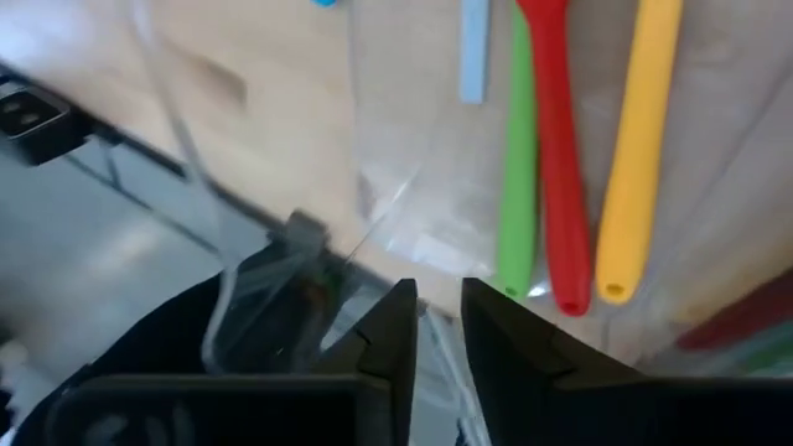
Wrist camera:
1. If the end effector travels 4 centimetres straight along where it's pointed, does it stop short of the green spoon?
Yes
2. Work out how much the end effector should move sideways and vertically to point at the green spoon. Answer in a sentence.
I'd say 4.2 centimetres to the right and 0.6 centimetres up.
